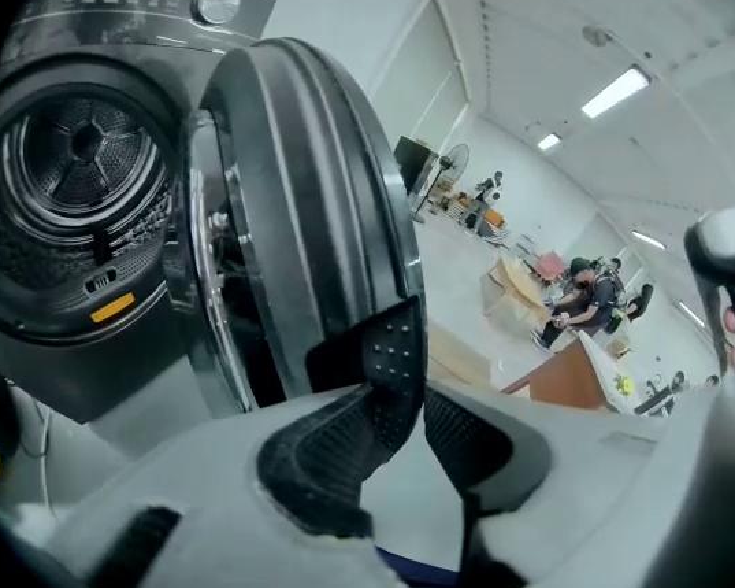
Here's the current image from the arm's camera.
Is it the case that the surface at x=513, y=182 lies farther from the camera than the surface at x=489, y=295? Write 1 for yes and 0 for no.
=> 1
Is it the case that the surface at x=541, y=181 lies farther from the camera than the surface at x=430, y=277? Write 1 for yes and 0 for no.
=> 1
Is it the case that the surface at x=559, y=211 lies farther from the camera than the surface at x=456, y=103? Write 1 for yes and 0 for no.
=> 1
